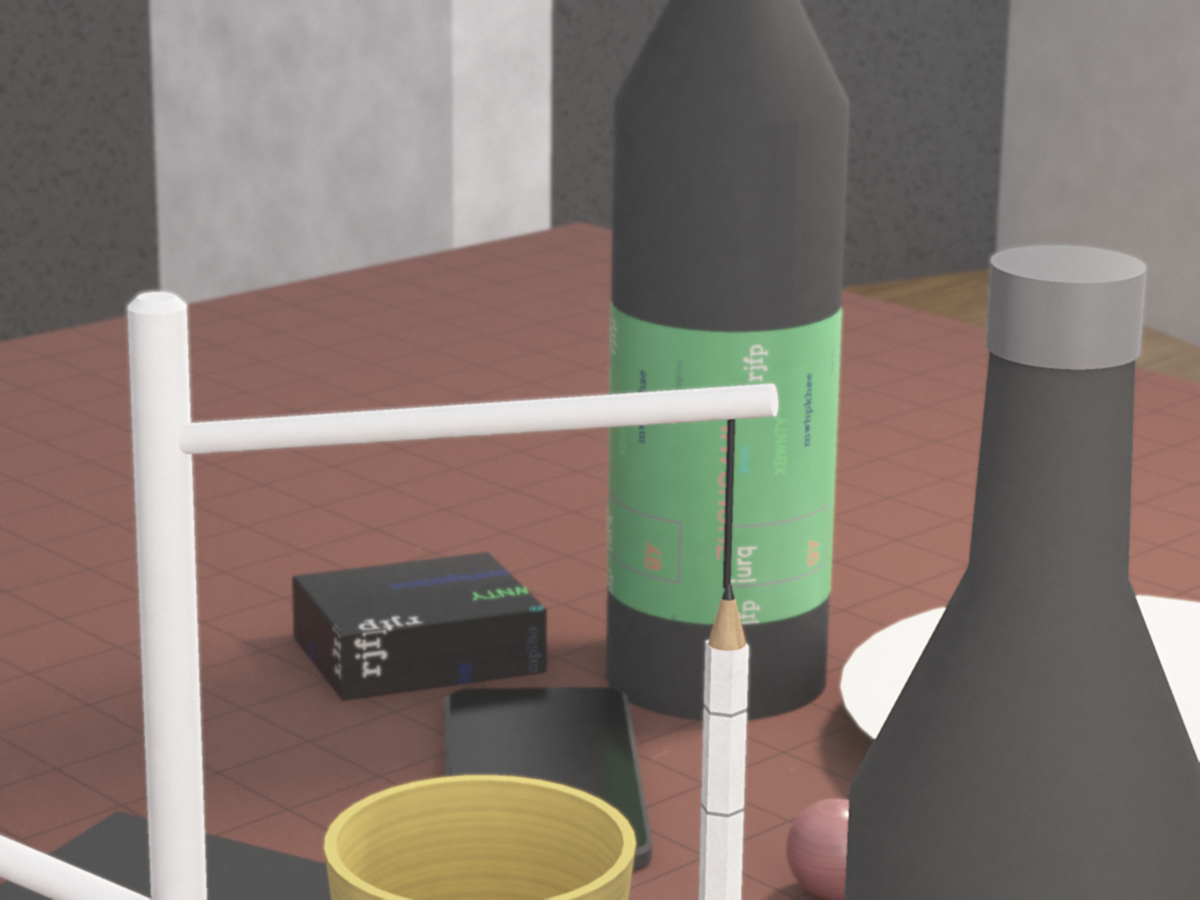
**How far is the box at (418, 625) from where the picture was taken?**
~1106mm.

**The box at (418, 625) — real length?**
~105mm.

